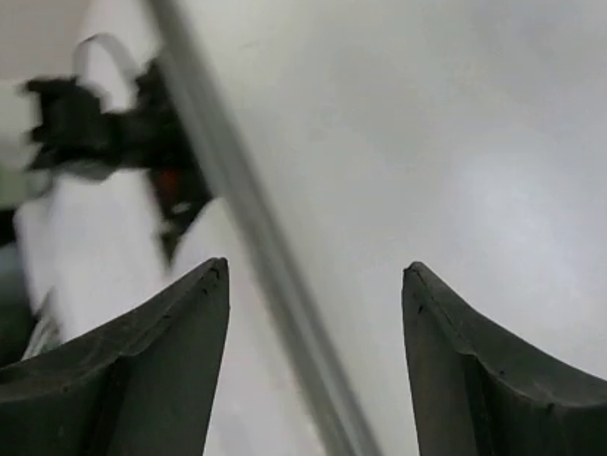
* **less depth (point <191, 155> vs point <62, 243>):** point <191, 155>
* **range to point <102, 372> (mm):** 80
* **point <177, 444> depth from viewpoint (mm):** 107
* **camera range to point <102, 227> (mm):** 787
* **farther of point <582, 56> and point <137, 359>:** point <582, 56>
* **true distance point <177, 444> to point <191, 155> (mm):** 500
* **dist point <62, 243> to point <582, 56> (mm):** 823
